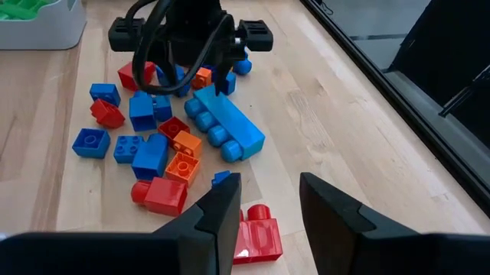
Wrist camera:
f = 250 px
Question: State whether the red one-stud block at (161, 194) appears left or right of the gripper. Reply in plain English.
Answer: Aligning the TCP with the red one-stud block at (161, 194) requires a shift to the left.

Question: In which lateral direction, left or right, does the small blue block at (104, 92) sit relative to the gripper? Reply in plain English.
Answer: Compared with the jaws, the small blue block at (104, 92) is off to the left.

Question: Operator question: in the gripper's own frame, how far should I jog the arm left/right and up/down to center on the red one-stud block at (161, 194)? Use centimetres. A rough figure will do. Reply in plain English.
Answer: The in-plane displacement from the gripper axis to the red one-stud block at (161, 194) amounts to 11 centimetres left and 10 centimetres down.

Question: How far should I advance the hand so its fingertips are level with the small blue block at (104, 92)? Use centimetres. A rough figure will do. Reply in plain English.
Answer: Moving straight along its axis, the tool tip reaches the level of the small blue block at (104, 92) after 26 centimetres.

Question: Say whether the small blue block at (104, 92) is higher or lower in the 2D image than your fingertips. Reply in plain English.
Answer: In the 2D image, the small blue block at (104, 92) appears higher than the fingertips.

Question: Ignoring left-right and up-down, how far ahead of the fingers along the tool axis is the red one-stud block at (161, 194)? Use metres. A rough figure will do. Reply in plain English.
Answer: To be level with the red one-stud block at (161, 194), the gripper must still advance 0.14 metres.

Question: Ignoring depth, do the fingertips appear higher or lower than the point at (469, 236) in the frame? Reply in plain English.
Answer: The fingertips are higher in the frame.

